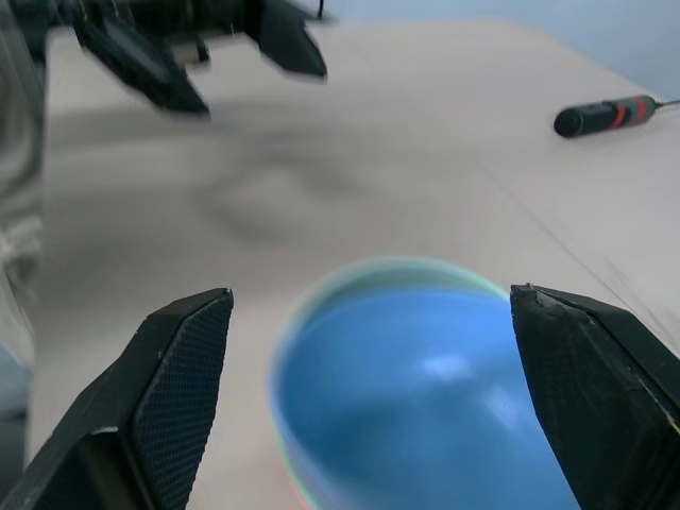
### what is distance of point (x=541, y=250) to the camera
roughly 346 millimeters

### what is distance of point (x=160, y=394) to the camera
roughly 63 millimeters

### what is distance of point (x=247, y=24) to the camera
roughly 255 millimeters

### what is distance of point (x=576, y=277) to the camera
roughly 328 millimeters

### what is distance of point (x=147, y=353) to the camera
roughly 67 millimeters

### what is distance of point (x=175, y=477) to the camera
roughly 67 millimeters

